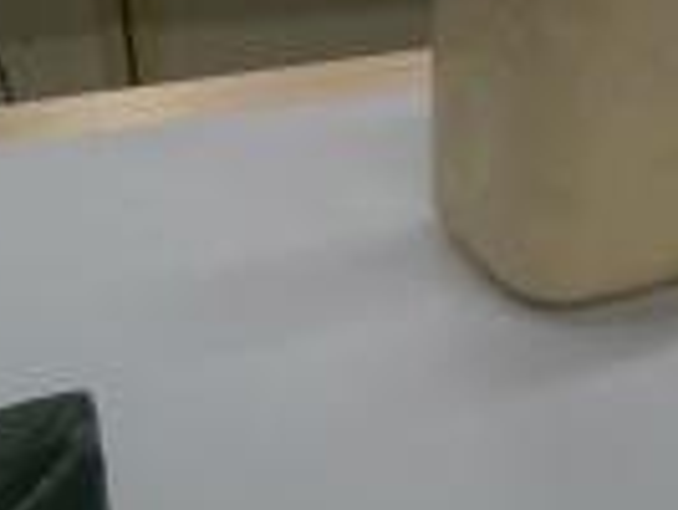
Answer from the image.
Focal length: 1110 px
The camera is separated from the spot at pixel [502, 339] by 12.5 inches.
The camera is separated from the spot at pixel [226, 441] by 11.0 inches.
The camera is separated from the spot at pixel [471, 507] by 10.0 inches.
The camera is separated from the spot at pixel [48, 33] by 59.4 inches.
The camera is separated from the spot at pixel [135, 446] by 11.0 inches.
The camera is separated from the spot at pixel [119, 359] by 12.3 inches.
